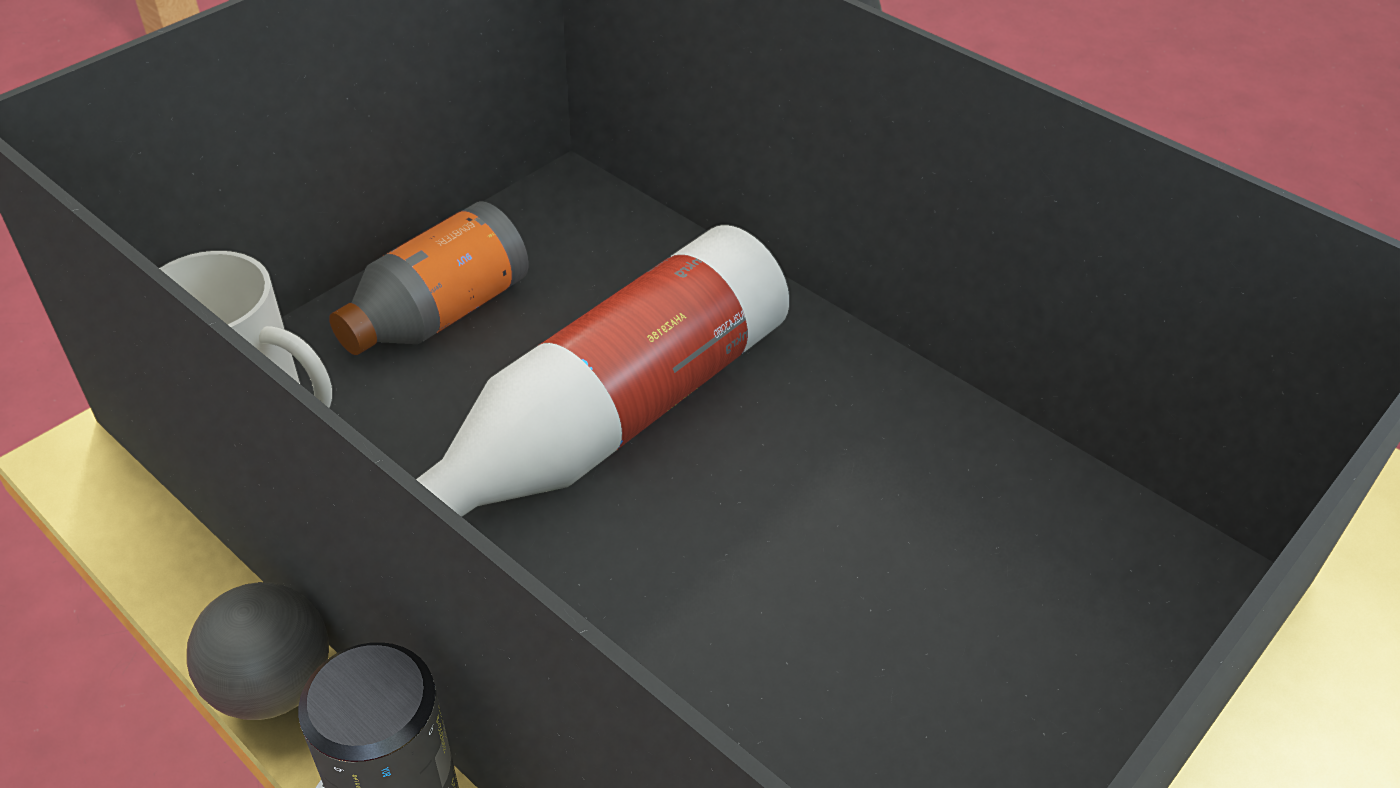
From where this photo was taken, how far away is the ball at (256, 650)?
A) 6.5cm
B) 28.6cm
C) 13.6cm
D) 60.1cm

D

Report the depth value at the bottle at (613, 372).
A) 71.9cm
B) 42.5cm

A

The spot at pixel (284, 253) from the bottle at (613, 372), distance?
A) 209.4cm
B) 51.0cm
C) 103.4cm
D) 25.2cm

D

